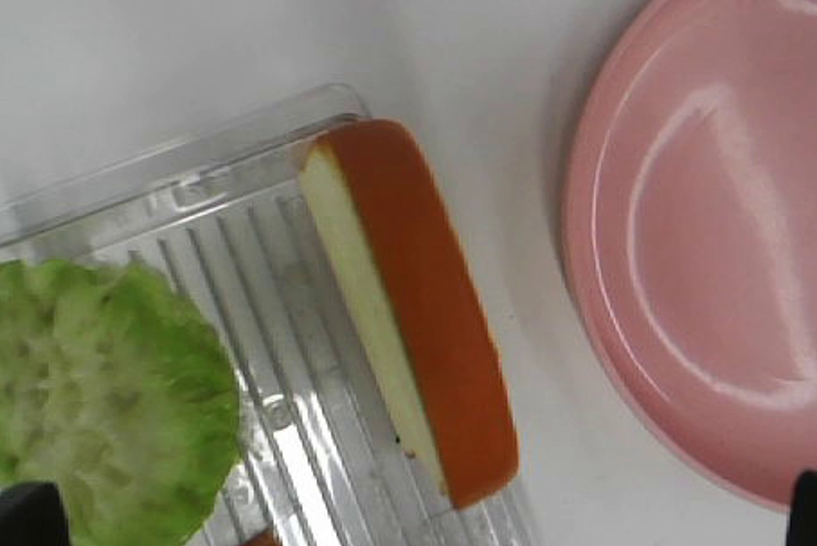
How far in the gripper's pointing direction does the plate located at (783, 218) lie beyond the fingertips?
Roughly 22.0 cm
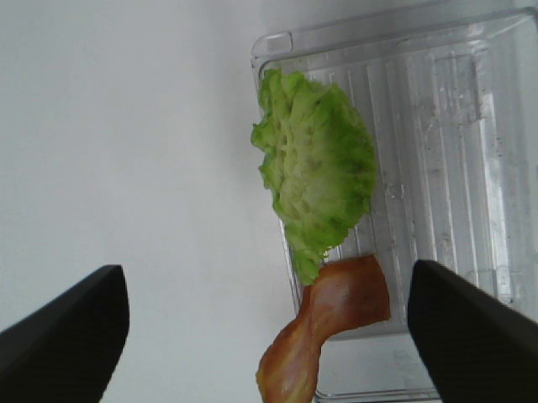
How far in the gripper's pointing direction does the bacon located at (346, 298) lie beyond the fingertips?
Roughly 11.3 cm
